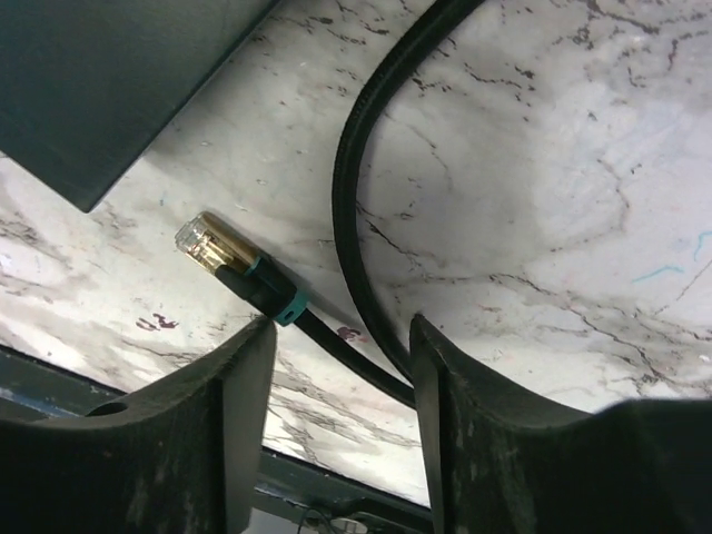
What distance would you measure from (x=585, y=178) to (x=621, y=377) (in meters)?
0.085

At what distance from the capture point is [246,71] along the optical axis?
97mm

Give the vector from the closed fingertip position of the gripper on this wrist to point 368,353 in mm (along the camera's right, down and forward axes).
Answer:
(9, 12, 17)

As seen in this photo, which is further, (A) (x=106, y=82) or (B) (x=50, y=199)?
(B) (x=50, y=199)

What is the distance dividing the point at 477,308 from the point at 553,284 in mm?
24

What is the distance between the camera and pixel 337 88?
0.095 m

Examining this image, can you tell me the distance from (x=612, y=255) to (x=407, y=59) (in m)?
0.073

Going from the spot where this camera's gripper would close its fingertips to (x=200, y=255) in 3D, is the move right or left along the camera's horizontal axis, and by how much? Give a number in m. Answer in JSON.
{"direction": "left", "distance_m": 0.042}

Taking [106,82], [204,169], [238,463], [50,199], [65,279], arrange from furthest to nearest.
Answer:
[65,279]
[50,199]
[204,169]
[238,463]
[106,82]

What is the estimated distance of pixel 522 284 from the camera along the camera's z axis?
126 millimetres

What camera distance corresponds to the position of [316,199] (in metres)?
0.119

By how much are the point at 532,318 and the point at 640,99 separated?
0.070 metres

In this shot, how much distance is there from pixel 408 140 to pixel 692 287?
0.283 ft

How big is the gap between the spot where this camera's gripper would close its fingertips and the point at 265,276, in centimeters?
3.2

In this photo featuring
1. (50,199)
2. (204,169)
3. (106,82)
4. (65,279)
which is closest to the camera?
(106,82)

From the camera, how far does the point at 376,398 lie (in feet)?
0.629

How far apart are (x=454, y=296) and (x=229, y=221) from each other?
0.237 feet

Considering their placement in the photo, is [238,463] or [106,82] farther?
[238,463]

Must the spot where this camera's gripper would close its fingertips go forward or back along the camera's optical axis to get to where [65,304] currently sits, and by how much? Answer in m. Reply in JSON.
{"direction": "forward", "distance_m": 0.038}

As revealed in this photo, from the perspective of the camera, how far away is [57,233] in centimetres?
15.2

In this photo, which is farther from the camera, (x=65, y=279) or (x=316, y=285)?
(x=65, y=279)

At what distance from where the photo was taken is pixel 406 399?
168 millimetres

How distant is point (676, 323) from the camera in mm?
125

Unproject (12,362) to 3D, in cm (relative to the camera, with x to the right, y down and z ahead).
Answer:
(-19.7, 5.2, 24.5)

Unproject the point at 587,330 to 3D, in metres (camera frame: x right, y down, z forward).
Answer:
(0.071, 0.019, 0.135)

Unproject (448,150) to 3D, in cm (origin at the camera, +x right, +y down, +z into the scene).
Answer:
(2.1, -2.8, 10.1)

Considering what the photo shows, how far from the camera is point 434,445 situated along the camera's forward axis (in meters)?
0.093
